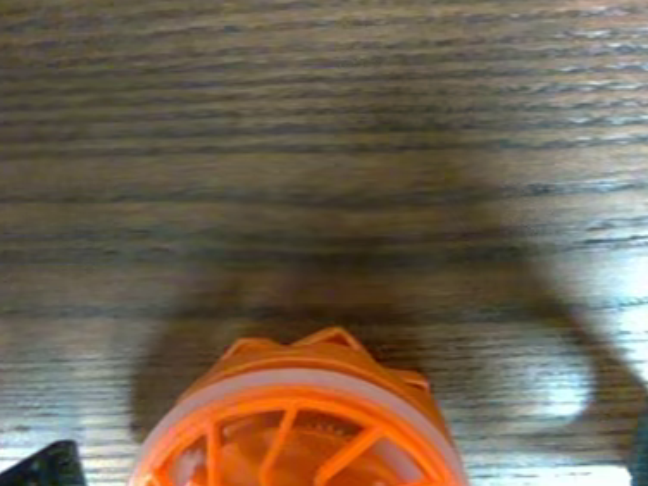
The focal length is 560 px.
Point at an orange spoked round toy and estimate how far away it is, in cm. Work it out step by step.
Pixel: (297, 483)
Endpoints: (143, 453), (455, 453)
Apparent size = 455 − 143 = 312 px
Real size ≈ 4.5 cm
Distance = focal length × real size / apparent size = 560 × 4.5 / 312 = 8.1 cm
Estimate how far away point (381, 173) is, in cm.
9.2
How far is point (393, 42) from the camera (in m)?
0.087
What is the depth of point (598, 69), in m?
0.086
